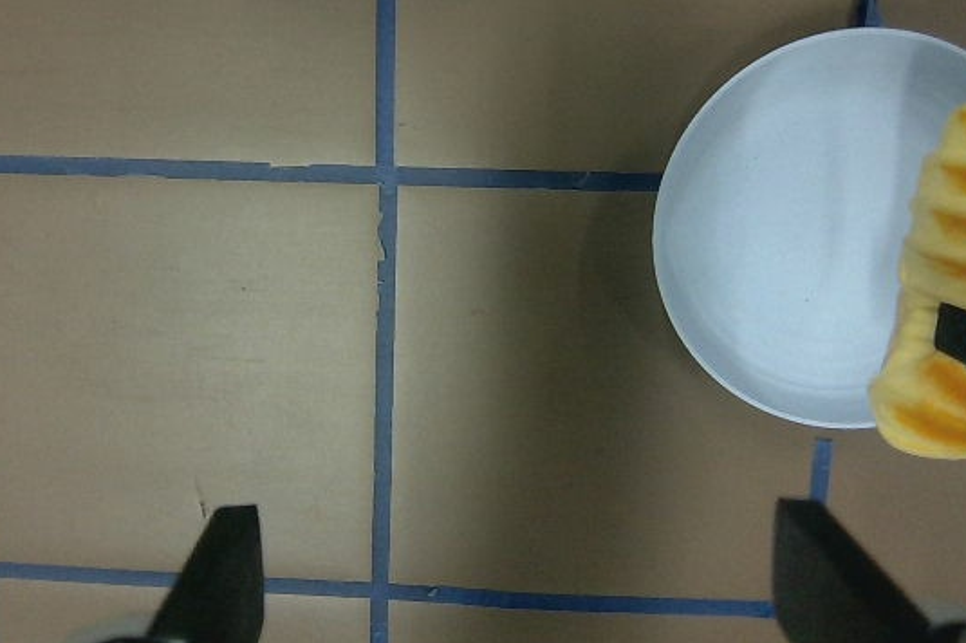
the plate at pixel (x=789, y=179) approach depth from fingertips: 11 inches
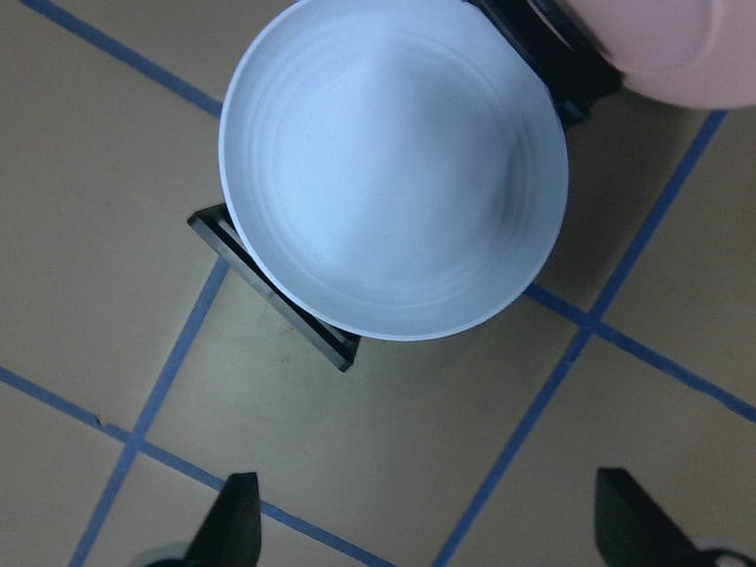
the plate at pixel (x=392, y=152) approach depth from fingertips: 7 inches
